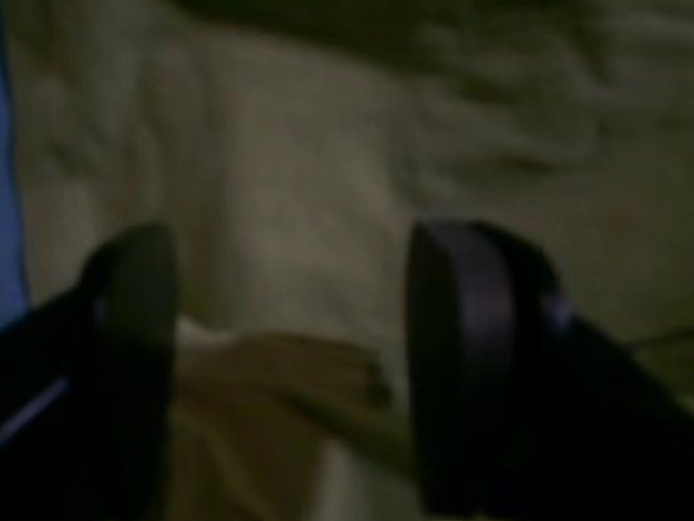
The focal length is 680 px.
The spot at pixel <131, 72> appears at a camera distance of 178 millimeters.
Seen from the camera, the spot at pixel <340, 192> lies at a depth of 169 millimeters.
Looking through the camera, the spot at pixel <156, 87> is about 177 millimeters away.
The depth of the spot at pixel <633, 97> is 168 millimeters.
